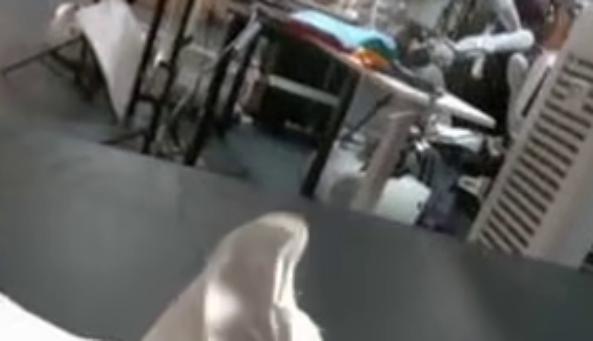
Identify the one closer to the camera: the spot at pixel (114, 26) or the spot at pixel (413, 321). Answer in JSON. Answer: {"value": "spot at pixel (413, 321)"}
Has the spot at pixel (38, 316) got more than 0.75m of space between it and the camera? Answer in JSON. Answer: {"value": false}
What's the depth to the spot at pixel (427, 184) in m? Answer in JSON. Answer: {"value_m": 3.42}
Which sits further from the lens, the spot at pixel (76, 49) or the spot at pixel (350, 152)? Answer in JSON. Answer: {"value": "spot at pixel (76, 49)"}
